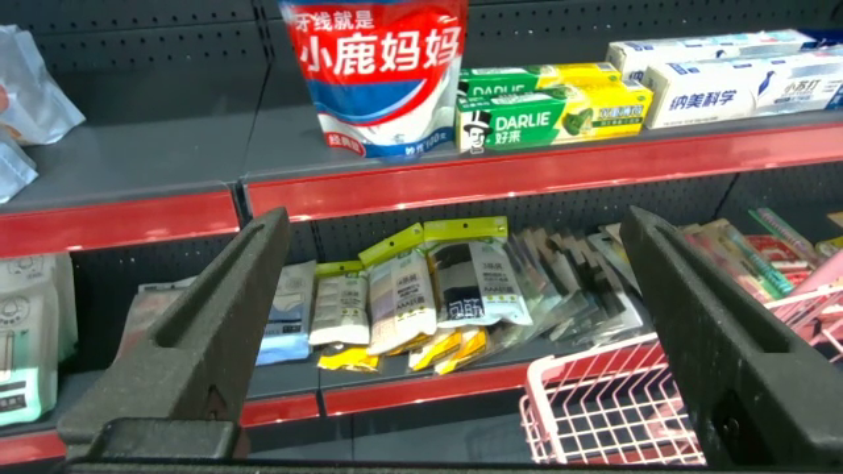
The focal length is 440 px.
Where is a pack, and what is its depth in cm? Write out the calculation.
Location: (378, 48)
Endpoints: (306, 79), (457, 79)
Apparent size = 457 - 306 = 151 px
True size ~ 13.1 cm
Depth = focal length * true size / apparent size = 440 * 13.1 / 151 = 38.2 cm
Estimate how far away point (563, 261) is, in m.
0.834
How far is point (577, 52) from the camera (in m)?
0.613
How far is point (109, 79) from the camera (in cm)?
57.3
